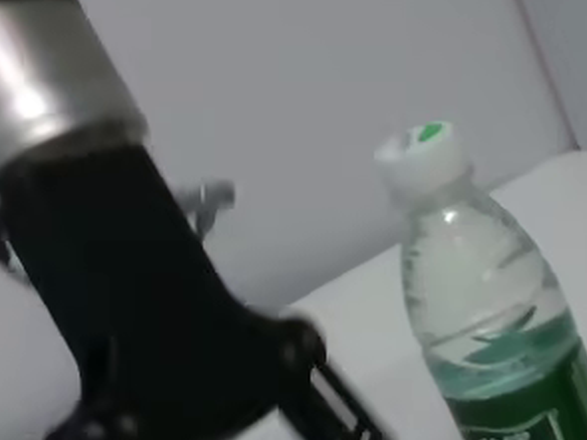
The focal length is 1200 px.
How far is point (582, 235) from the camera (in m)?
0.776
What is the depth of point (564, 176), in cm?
89.0
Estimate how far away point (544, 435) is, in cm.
45.4
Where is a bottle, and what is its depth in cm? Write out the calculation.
Position in the image: (492, 323)
Endpoints: (431, 368), (570, 311)
Apparent size = √((570 − 431)² + (368 − 311)²) = 150 px
True size ≈ 5.8 cm
Distance from the camera = focal length × true size / apparent size = 1200 × 5.8 / 150 = 46.4 cm
